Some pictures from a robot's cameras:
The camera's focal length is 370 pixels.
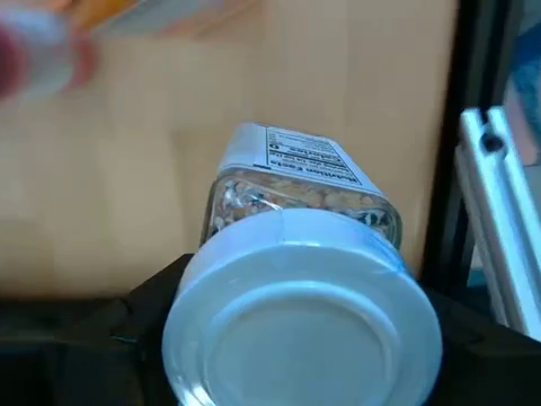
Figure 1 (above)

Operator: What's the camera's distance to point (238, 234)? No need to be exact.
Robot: Approx. 0.07 metres.
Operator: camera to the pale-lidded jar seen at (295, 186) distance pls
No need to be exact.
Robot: Approx. 0.08 metres.
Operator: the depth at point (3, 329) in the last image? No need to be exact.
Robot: Approx. 0.22 metres.
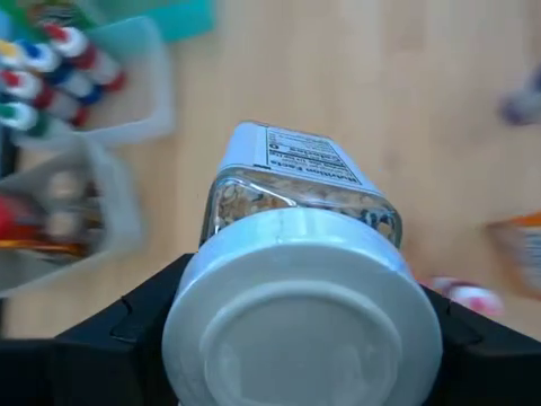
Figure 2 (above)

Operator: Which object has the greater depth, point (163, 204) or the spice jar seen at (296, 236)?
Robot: Point (163, 204).
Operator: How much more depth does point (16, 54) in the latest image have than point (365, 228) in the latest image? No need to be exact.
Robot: Approx. 0.31 metres.
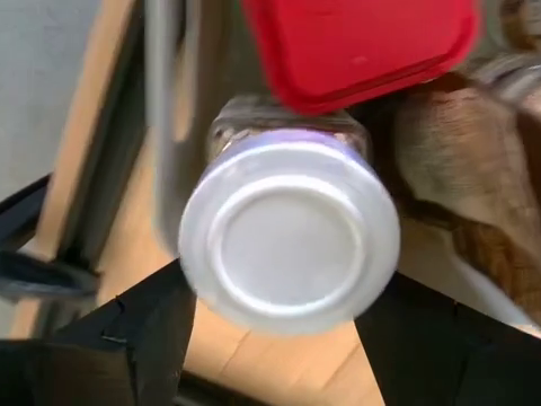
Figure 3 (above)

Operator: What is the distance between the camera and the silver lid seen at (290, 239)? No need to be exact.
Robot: Approx. 0.07 metres.
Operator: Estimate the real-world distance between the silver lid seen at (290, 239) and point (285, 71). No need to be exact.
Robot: Approx. 0.04 metres.
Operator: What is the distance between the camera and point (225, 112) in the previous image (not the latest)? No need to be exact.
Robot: Approx. 0.44 metres.
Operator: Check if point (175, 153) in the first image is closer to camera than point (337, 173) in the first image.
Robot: No.
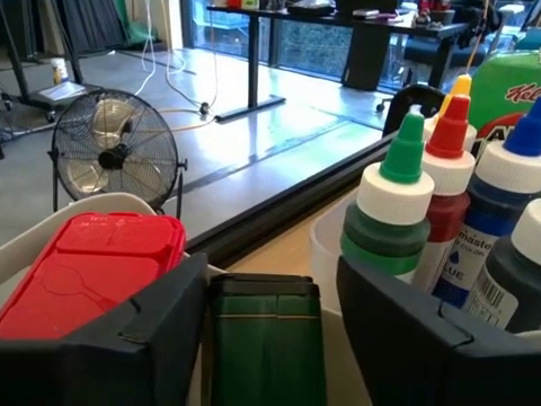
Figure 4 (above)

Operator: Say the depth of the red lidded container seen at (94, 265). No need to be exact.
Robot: Approx. 0.11 metres.
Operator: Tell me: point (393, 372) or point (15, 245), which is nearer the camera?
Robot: Point (393, 372).
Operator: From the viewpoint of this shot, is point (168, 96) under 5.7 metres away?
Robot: Yes.
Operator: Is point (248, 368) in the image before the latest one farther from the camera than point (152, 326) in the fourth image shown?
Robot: Yes.
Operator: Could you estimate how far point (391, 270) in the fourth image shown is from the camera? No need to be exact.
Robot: Approx. 0.15 metres.
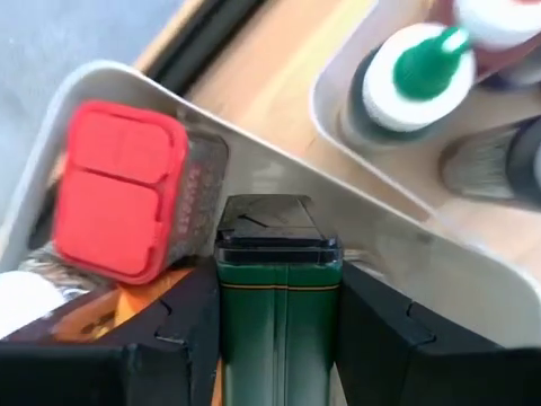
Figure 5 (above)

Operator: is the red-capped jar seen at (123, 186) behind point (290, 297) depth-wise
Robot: Yes.
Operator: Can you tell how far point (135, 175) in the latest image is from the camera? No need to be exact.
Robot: Approx. 0.13 metres.
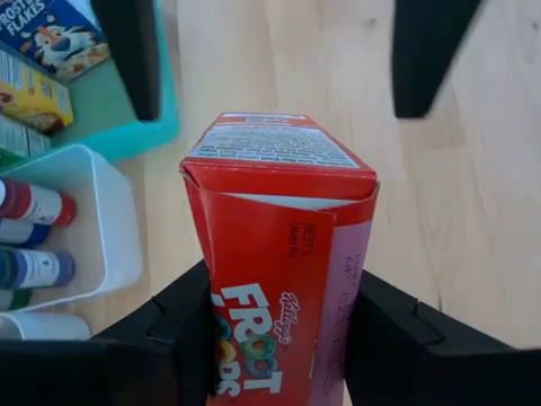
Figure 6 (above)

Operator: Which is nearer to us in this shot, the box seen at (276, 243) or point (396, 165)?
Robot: The box seen at (276, 243).
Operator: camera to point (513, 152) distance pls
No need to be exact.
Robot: Approx. 0.29 metres.
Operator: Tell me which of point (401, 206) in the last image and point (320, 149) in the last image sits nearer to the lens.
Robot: Point (320, 149) in the last image.
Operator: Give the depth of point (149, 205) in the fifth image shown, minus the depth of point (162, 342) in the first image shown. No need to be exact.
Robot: 0.06 metres.
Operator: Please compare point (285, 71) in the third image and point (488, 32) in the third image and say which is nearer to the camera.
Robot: Point (285, 71) in the third image.
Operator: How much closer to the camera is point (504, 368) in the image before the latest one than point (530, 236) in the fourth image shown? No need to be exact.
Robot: 0.09 metres.
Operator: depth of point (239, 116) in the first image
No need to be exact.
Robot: Approx. 0.19 metres.
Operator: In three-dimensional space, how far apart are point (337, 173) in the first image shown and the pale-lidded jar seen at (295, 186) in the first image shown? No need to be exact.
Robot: Approx. 0.02 metres.
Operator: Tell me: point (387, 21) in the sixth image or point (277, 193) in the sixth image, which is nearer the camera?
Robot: Point (277, 193) in the sixth image.
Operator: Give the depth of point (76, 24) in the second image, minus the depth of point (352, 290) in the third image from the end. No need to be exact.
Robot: 0.32 metres.
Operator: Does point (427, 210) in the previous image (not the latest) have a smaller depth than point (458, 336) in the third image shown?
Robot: No.
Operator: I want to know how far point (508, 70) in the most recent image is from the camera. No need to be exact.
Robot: Approx. 0.30 metres.
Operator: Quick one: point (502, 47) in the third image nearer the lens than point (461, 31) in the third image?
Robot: No.
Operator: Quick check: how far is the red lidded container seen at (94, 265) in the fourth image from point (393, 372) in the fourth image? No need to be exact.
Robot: Approx. 0.09 metres.
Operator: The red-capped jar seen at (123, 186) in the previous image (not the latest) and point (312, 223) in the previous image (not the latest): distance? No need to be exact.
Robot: Approx. 0.07 metres.
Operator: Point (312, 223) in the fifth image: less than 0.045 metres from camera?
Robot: No.
